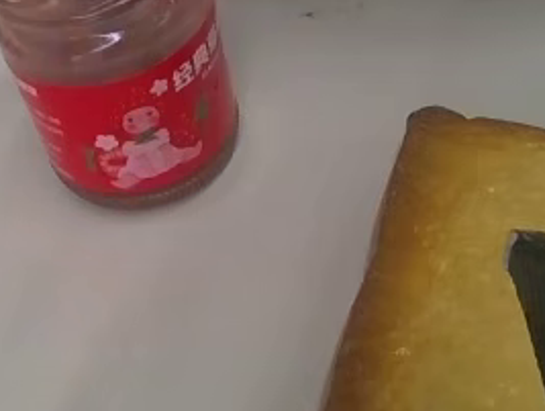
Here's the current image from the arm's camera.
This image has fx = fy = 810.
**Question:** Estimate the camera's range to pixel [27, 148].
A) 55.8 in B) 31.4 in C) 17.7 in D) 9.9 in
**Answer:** D) 9.9 in

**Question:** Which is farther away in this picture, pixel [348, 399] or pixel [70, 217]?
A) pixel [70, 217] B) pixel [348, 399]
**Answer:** A) pixel [70, 217]

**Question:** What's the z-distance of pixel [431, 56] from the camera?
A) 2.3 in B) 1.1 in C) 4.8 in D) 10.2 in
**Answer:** D) 10.2 in

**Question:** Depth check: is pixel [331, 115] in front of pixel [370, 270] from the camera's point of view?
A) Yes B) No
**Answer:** B) No

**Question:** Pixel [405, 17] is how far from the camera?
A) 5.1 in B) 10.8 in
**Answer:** B) 10.8 in

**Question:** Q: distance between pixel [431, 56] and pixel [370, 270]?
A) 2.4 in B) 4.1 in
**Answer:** B) 4.1 in

